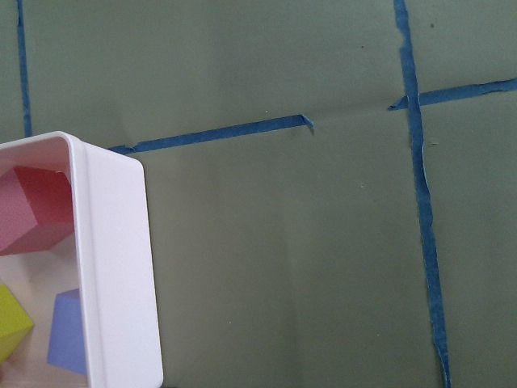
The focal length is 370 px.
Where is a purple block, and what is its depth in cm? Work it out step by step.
Position in the image: (67, 339)
Edges: (60, 293), (67, 369)
Size in pixels = √((67 - 60)² + (369 - 293)²) = 76 px
Actual size ≈ 6.4 cm
Depth = focal length · actual size / size in pixels = 370 · 6.4 / 76 = 31.2 cm
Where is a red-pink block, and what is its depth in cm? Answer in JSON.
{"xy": [36, 217], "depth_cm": 33.0}
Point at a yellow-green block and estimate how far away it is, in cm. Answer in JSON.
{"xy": [17, 323], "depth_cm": 39.4}
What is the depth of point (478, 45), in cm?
29.0
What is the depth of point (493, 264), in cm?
28.4
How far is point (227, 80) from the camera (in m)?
0.350
